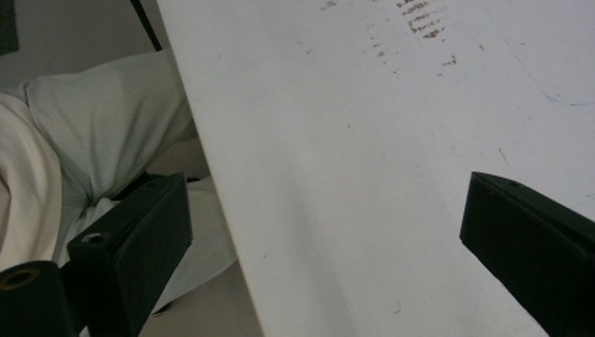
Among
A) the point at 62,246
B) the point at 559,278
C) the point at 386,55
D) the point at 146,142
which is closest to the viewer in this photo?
the point at 559,278

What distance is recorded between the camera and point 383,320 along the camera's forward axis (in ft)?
0.734

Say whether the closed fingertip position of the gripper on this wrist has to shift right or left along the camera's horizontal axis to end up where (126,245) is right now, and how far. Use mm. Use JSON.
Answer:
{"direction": "left", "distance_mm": 43}

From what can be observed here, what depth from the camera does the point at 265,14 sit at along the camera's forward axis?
30.0 centimetres

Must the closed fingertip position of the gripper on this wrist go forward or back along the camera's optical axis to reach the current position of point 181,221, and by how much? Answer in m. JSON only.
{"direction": "back", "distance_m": 0.026}

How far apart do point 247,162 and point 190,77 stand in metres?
0.101

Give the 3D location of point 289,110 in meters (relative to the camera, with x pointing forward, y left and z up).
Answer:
(0.272, 0.006, 0.051)

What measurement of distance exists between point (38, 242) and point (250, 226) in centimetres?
26.3

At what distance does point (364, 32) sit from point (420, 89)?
0.077 m

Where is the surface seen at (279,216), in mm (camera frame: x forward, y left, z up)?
(247, 14, -40)

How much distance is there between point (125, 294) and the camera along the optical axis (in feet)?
0.200

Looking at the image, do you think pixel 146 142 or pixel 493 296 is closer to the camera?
pixel 493 296

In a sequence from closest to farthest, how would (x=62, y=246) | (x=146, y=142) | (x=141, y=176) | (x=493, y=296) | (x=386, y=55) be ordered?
(x=493, y=296) < (x=386, y=55) < (x=62, y=246) < (x=146, y=142) < (x=141, y=176)

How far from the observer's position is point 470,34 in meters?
0.288

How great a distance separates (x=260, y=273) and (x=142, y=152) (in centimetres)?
31.4

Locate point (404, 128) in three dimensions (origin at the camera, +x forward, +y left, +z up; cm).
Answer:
(26.4, -9.4, 3.4)

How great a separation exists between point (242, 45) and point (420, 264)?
0.249m

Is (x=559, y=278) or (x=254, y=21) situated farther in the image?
(x=254, y=21)

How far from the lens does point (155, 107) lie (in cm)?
43.5

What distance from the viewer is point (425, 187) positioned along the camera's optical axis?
24.9cm

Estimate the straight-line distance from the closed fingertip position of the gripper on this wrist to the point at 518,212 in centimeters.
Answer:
6.0

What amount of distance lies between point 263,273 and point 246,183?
7.3 cm

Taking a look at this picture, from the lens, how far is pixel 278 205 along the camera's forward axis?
0.250 meters

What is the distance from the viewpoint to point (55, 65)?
3.316 ft

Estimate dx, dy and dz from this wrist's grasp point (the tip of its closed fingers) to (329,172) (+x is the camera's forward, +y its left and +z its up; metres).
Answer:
(0.144, -0.018, 0.003)

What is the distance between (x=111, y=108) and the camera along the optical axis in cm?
41.6
